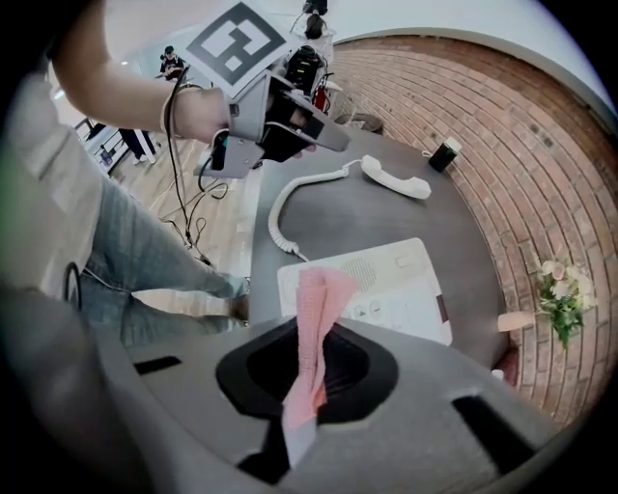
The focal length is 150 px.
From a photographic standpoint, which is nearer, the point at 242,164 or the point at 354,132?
the point at 242,164

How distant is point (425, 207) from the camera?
34.2 centimetres

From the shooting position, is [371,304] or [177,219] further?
[177,219]

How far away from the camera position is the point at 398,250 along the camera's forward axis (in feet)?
0.606

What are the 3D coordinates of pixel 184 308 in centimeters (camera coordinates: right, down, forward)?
(-83.6, 43.5, 73.6)

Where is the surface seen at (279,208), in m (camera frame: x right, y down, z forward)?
(-0.053, -0.058, 0.241)

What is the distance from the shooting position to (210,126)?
10.5 cm

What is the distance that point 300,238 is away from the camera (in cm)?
23.3

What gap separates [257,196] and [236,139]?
1180mm

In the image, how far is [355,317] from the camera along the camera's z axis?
0.155m

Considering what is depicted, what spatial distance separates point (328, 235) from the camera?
0.804 ft

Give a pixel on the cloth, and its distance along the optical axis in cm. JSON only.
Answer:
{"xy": [319, 300], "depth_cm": 8.6}

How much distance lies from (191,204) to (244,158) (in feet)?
4.525

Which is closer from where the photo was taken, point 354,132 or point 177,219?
point 354,132

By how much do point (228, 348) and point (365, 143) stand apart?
0.606m

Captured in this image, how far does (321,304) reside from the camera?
0.285ft

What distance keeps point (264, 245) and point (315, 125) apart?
0.172m

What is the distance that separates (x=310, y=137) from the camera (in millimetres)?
130
